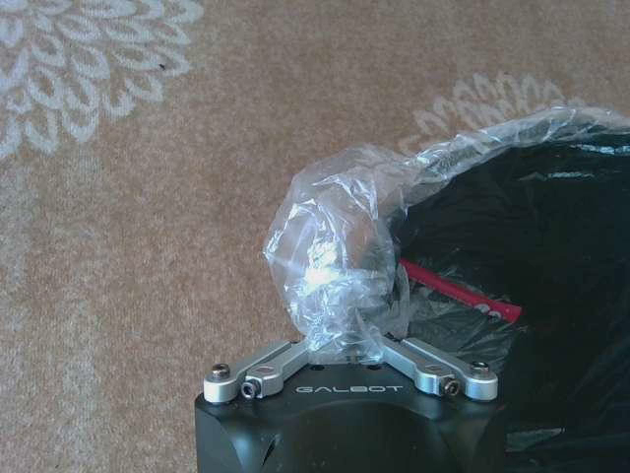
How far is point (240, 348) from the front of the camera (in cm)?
41.4

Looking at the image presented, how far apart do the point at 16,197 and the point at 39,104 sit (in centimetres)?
12.0

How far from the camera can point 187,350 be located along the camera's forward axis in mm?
403

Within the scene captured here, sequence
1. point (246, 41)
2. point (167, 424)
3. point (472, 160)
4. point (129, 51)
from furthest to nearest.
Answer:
point (246, 41) → point (129, 51) → point (167, 424) → point (472, 160)

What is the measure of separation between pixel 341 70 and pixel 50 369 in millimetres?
507

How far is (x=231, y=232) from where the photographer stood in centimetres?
45.3

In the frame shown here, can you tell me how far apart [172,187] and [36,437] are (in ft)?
0.911

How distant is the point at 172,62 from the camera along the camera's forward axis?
50.8cm

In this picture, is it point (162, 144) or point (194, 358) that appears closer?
point (194, 358)

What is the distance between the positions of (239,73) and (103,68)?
0.554ft

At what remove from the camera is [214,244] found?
444 millimetres

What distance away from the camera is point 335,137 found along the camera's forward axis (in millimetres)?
520

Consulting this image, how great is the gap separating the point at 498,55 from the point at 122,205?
0.611 m

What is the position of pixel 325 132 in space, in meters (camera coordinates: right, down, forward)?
(0.012, -0.146, 0.519)

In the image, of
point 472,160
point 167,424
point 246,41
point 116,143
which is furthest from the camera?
point 246,41

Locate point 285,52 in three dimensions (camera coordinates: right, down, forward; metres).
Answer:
(-0.043, -0.268, 0.548)

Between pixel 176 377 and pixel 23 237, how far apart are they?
0.721 feet

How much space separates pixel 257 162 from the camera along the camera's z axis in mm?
486

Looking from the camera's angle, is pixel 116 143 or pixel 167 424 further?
pixel 116 143

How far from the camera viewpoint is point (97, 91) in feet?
1.555

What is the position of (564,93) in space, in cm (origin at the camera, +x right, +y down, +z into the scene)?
(40.8, -24.5, 63.2)

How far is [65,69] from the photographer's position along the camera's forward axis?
47.4 cm

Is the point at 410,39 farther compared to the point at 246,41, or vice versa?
the point at 410,39
